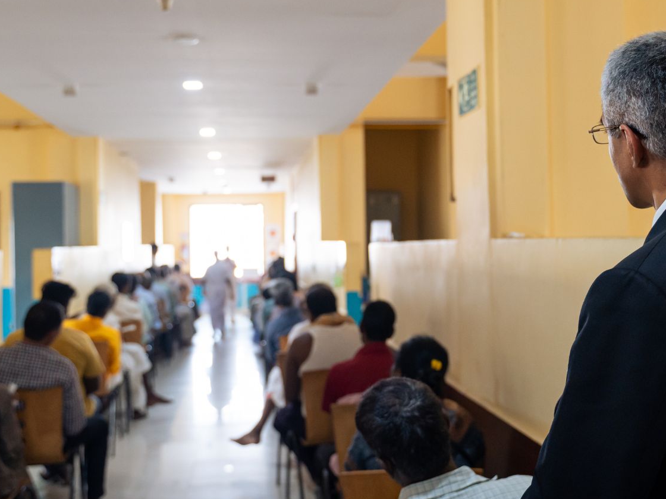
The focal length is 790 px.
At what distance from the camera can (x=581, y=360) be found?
91cm

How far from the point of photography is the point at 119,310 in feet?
20.3

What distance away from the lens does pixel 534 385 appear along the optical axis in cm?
247

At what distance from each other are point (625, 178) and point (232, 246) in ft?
62.9

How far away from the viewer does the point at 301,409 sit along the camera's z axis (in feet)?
12.4

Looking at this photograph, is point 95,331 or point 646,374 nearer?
point 646,374

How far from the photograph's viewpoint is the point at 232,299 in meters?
11.9

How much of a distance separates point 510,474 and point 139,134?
7.34 m

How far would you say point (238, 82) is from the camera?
6284 mm

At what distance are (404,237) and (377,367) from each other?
783cm

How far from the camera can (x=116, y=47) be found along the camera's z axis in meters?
5.11

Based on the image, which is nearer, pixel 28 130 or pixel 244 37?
pixel 244 37

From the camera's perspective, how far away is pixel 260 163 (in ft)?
41.2

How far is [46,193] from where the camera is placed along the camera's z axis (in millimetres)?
8738

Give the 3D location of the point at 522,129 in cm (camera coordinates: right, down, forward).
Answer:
(72, -46, 296)

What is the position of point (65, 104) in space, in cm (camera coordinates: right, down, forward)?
(-240, -131, 710)

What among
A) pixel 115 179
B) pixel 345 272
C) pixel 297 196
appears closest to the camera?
pixel 345 272

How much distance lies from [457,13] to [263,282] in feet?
25.6

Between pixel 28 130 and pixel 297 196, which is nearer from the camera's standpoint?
pixel 28 130

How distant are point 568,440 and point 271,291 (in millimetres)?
5549

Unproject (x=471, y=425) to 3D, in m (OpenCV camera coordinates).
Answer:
(0.42, 0.54, 2.41)

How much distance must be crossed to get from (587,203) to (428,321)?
1206mm

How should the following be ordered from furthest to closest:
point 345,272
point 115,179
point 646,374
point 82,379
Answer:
point 115,179 > point 345,272 > point 82,379 > point 646,374
